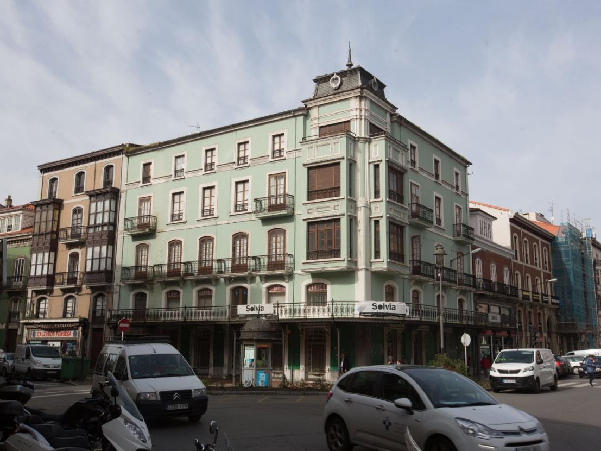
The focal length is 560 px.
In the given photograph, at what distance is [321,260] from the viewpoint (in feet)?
98.5

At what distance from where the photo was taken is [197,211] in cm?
3623

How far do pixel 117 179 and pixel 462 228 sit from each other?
24.7 metres

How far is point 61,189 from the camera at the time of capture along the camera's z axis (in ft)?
143

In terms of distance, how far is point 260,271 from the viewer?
106 feet

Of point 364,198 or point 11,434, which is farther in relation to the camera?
point 364,198

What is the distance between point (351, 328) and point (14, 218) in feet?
112

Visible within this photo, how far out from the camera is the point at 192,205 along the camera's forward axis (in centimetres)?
3664

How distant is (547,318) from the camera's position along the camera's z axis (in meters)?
54.7

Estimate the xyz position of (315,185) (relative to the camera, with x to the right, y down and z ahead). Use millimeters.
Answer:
(857, -2273, 31505)

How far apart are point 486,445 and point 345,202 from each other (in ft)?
75.4

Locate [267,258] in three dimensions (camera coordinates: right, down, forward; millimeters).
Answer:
(-1901, 1887, 32323)

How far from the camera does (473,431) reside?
24.8 ft

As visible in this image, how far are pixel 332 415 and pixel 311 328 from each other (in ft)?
66.6

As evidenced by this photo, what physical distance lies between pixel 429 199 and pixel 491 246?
37.8ft

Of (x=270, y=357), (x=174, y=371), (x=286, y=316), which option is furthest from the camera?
(x=286, y=316)

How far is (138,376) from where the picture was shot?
534 inches

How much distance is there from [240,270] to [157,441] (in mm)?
21951

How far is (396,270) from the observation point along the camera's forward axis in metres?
30.5

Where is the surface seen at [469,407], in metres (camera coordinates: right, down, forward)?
(2.49, 2.68, 8.24)

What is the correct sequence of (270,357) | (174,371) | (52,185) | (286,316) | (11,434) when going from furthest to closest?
(52,185) > (286,316) > (270,357) > (174,371) > (11,434)

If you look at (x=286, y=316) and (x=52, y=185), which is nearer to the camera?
(x=286, y=316)

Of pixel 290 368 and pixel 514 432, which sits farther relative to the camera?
pixel 290 368
